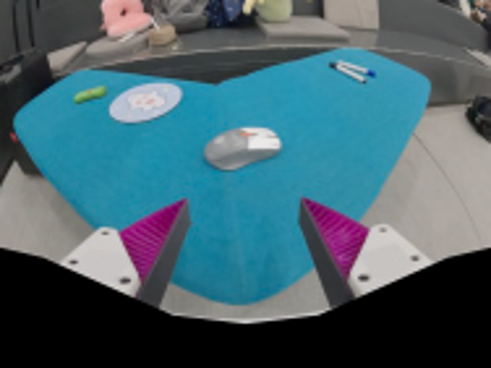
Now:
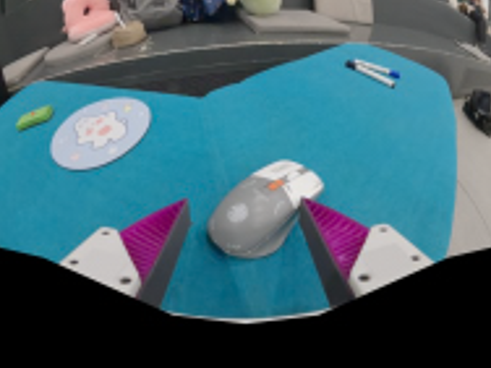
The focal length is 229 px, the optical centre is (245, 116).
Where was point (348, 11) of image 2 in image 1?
[355, 19]
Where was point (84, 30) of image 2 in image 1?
[122, 29]
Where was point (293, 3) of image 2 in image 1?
[305, 11]
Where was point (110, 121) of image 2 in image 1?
[154, 96]
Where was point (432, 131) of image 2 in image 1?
[385, 115]
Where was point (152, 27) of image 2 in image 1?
[182, 30]
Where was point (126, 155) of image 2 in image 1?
[165, 115]
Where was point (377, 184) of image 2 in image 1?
[318, 138]
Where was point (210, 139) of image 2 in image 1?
[218, 108]
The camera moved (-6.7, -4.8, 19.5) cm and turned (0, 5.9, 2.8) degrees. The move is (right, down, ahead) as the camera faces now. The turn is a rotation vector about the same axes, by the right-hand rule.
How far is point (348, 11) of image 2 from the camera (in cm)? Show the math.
In image 1: (355, 19)
Lens distortion: too large to triangulate
Estimated depth ≈ 124.6 cm
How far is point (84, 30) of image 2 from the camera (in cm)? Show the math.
In image 1: (122, 29)
Lens distortion: too large to triangulate
Estimated depth ≈ 81.1 cm
